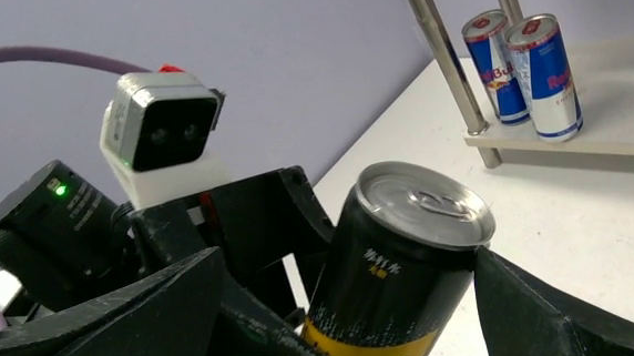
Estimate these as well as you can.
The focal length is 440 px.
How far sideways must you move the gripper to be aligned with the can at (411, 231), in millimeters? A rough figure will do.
21 mm right
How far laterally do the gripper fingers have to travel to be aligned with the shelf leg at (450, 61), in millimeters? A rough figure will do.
107 mm right
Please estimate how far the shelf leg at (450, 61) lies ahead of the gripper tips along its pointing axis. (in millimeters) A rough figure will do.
386 mm
